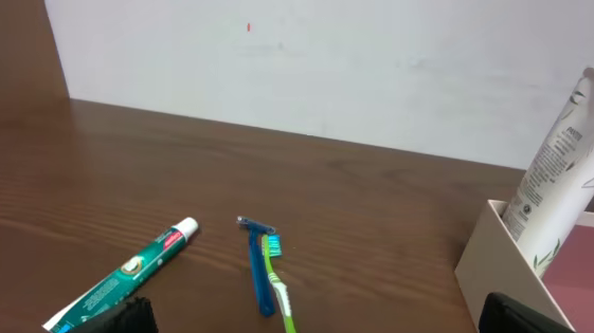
- forward reach from the jaw tips to the white cap seen at (187, 225): 225 millimetres.
- lateral move to align with the green toothbrush seen at (270, 239): 40 millimetres left.
- sideways move to the white cap seen at (187, 225): 122 millimetres left.
- lateral gap from the gripper to the teal toothpaste tube seen at (120, 284): 157 millimetres left.
- fingertip approach distance the green toothbrush seen at (270, 239): 228 millimetres.
